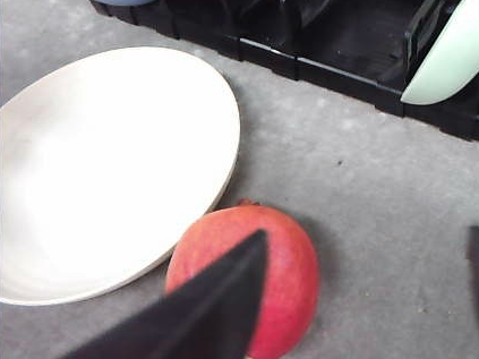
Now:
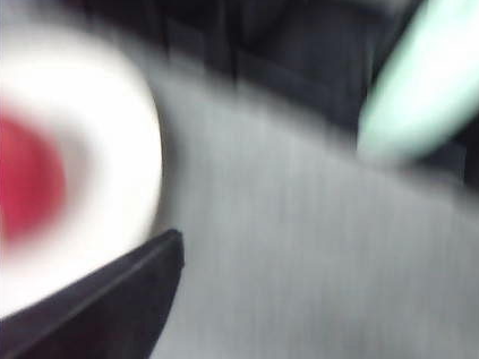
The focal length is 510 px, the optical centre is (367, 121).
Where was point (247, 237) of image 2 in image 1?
[309, 200]
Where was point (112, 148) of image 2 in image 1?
[197, 134]
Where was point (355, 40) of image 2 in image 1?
[397, 38]
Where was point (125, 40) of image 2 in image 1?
[205, 47]
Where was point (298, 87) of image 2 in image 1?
[349, 79]
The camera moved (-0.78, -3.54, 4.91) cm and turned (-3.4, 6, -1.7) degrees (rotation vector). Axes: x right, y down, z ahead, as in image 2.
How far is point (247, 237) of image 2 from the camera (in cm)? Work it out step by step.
Same point in image 1: (309, 200)
Lens distortion: small
Corrected for the turn = (309, 200) rotated by (3.4, -6, 1.7) degrees = (253, 168)
Parallax in y = 168 − 237 = -69 px
Pixels from centre = 168 − 121 = 47 px
Depth = (focal length × move down − pixels from centre × move ahead) / parallax = (510 × (-3.54) − 47 × 4.91) / (-69) = (-1805.4 − 230.77) / (-69) = -2036.17 / (-69) = 29.5 cm
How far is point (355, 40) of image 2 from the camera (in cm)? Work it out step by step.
Same point in image 1: (397, 38)
Lens distortion: small
Corrected for the turn = (397, 38) rotated by (3.4, -6, 1.7) degrees = (347, 7)
Parallax in y = 7 − 40 = -33 px
Pixels from centre = 7 − 121 = -114 px
Depth = (focal length × move down − pixels from centre × move ahead) / parallax = (510 × (-3.54) − (-114) × 4.91) / (-33) = (-1805.4 − (-559.74)) / (-33) = -1245.66 / (-33) = 37.7 cm
